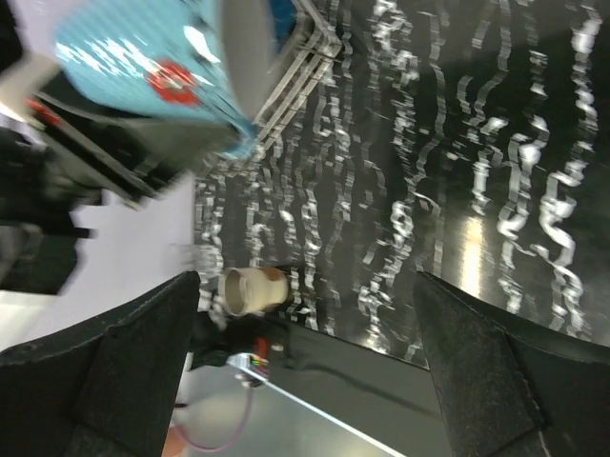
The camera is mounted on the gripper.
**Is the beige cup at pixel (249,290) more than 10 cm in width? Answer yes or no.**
No

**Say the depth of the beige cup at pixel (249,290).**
The beige cup at pixel (249,290) sits about 58 cm away.

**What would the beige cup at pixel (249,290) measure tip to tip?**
Estimated 11 cm.

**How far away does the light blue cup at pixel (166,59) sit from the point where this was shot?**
Close to 18 cm.

